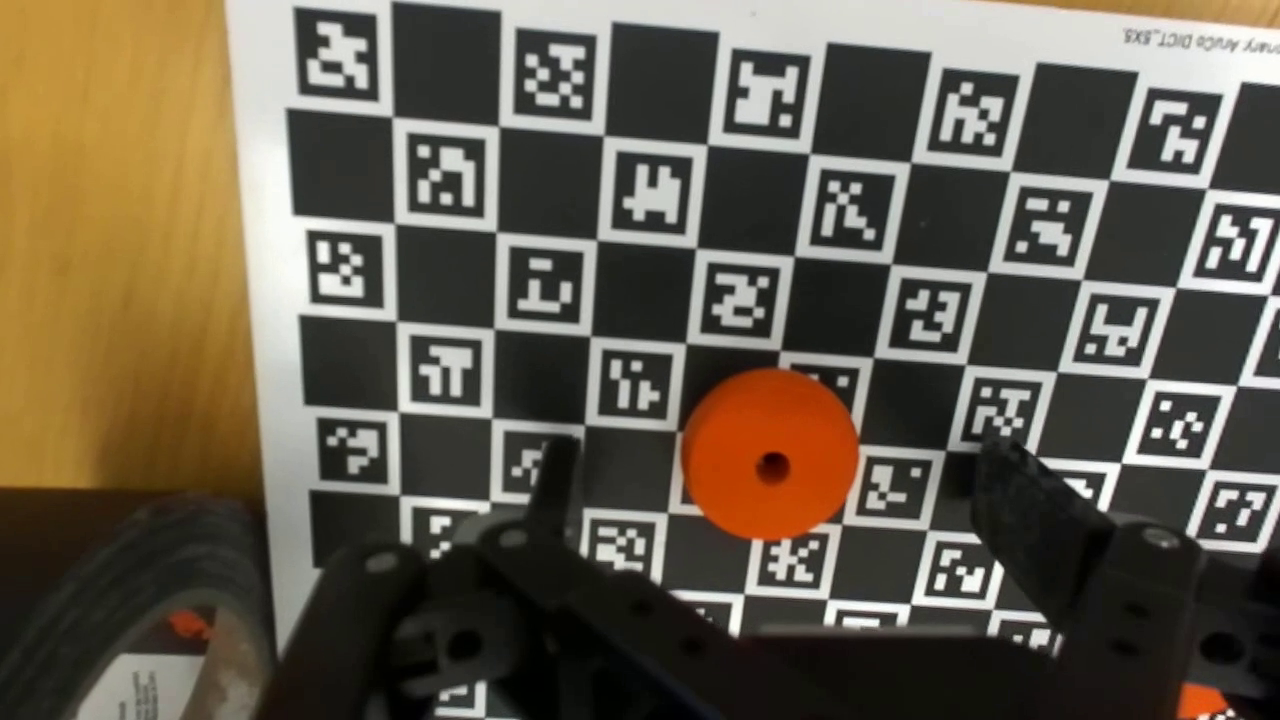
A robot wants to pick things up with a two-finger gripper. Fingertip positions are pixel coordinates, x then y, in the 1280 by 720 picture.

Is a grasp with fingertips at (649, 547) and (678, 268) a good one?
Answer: No

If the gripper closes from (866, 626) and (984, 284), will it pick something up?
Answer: No

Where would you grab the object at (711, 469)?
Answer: [[638, 494], [894, 391]]

